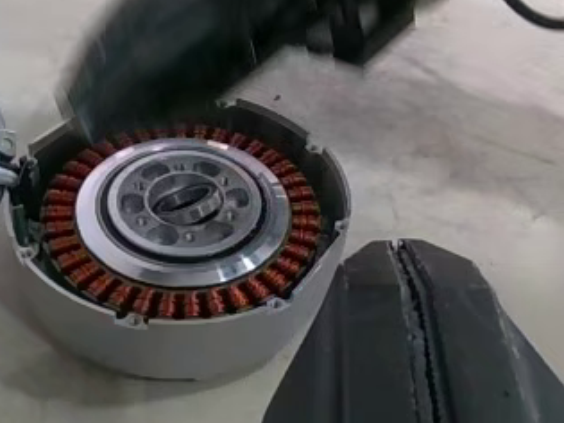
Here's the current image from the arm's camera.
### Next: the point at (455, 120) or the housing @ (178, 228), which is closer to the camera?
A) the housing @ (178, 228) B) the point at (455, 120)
A)

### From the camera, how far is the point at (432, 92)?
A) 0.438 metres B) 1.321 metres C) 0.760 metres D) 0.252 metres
D)

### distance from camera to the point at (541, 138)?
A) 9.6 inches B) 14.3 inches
A)

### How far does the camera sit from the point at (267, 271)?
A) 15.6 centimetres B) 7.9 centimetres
A)

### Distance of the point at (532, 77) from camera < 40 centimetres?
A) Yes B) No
A)

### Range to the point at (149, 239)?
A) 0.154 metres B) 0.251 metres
A)

